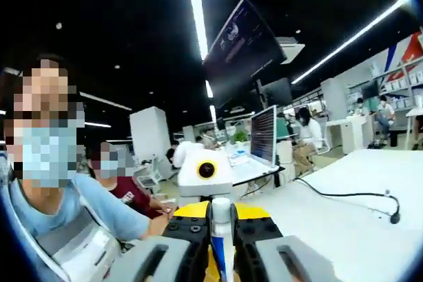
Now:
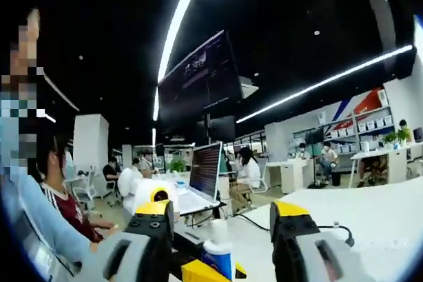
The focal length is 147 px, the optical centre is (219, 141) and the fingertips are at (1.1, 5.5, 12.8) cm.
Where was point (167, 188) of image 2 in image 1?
[217, 161]
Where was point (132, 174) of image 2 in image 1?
[182, 154]
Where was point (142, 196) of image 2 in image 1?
[188, 173]
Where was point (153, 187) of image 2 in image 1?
[199, 162]
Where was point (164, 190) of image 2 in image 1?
[211, 163]
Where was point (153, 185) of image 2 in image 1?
[200, 161]
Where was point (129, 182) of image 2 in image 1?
[181, 162]
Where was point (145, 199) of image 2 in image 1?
[190, 177]
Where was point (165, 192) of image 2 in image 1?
[212, 165]
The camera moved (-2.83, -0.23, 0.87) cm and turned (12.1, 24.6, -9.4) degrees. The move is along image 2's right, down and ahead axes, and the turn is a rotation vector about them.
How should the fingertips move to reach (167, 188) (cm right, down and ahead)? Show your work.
In image 1: (217, 161)
Lens distortion: too large to triangulate
Estimated depth ≈ 17.9 cm
Right of the camera ≈ -6.9 cm
Down from the camera ≈ 6.3 cm
From the fingertips = (right, down, depth) − fingertips = (-6.9, 6.3, 17.9) − (1.1, 5.5, 12.8) = (-8.0, 0.8, 5.1) cm
Between the fingers? no
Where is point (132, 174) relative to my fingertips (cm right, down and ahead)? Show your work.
In image 1: (182, 154)
Lens distortion: too large to triangulate
Estimated depth ≈ 17.1 cm
Right of the camera ≈ -11.9 cm
Down from the camera ≈ 4.5 cm
From the fingertips = (right, down, depth) − fingertips = (-11.9, 4.5, 17.1) − (1.1, 5.5, 12.8) = (-13.0, -1.0, 4.3) cm
Between the fingers? no
